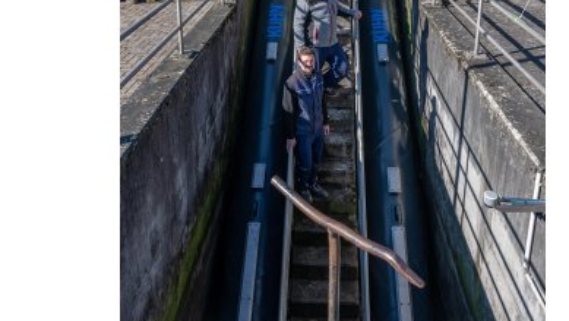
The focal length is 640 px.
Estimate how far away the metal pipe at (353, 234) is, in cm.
150.6
